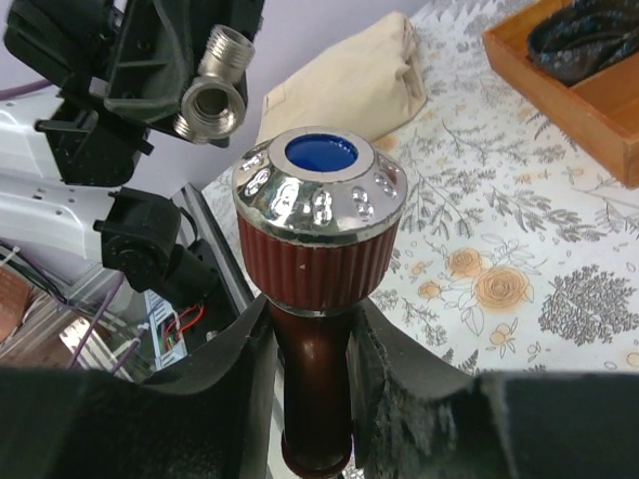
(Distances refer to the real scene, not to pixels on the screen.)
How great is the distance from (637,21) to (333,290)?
40.8 centimetres

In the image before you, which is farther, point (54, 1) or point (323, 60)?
point (323, 60)

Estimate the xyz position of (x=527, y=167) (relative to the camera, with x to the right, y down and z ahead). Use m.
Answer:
(0.192, -0.066, 0.393)

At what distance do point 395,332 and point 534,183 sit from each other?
0.33 metres

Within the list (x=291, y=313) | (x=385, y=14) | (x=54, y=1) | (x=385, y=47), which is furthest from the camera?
(x=385, y=14)

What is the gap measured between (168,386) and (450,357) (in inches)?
11.23

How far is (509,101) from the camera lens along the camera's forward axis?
1.515 ft

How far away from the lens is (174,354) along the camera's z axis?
0.48 m

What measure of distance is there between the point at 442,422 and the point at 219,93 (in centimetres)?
17.3

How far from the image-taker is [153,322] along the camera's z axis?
544mm

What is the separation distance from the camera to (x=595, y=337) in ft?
0.90

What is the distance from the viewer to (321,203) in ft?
0.27

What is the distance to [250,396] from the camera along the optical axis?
8.0cm

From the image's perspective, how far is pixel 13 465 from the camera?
0.097 feet

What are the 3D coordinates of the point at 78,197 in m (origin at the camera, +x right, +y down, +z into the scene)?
(-0.237, -0.041, 0.412)

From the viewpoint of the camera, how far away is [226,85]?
0.594 feet

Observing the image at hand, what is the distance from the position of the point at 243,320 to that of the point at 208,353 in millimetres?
22

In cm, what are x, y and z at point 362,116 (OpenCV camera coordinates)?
(5.2, -14.9, 51.6)

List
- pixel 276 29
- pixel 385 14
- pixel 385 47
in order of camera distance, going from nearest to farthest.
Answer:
pixel 385 47
pixel 276 29
pixel 385 14

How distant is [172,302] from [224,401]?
0.47m

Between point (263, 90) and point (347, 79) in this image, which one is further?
point (263, 90)

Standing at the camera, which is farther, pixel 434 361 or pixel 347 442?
pixel 347 442

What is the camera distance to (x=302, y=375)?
0.367 ft
